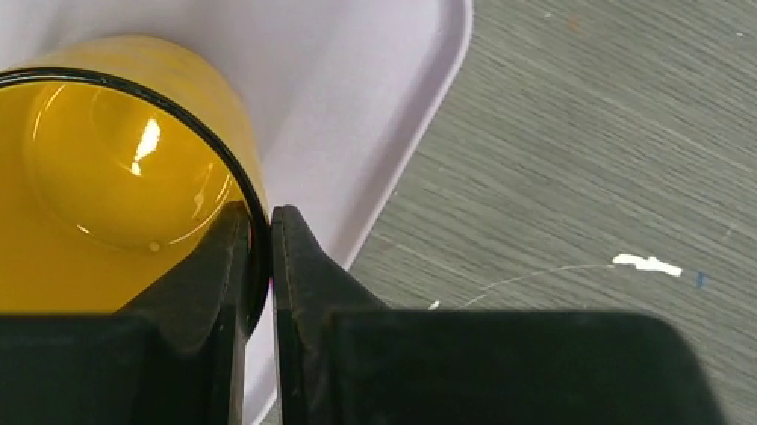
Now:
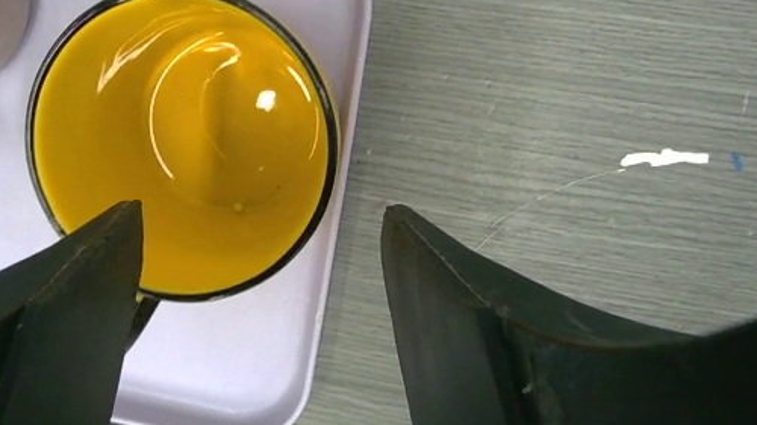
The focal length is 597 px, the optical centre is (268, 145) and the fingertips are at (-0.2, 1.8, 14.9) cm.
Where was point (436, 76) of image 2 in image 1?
[488, 137]
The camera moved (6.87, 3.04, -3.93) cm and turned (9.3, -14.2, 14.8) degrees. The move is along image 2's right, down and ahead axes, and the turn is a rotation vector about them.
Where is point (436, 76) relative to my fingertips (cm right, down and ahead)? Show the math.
Match in image 1: (488, 137)
Lens distortion: small
With the camera's turn undone = (488, 137) rotated by (-9.3, 14.2, -14.8) degrees = (679, 154)
Disparity in x = 679 - 436 = 243 px
Pixels from centre = 679 - 268 = 411 px
Depth = (focal length × move right - pixels from centre × move ahead) / disparity = (597 × 6.87 - 411 × (-3.93)) / 243 = (4101.39 - (-1615.23)) / 243 = 5716.62 / 243 = 23.5 cm
Right of the camera = (x - centre x) × depth / focal length = (436 - 268) × 23.5 / 597 = 6.6 cm
Down from the camera = (y - centre y) × depth / focal length = (76 - 145) × 23.5 / 597 = -2.7 cm
From the fingertips = (right, down, depth) - fingertips = (6.6, -2.7, 23.5) - (-0.2, 1.8, 14.9) = (6.8, -4.5, 8.6) cm
Between the fingers? no
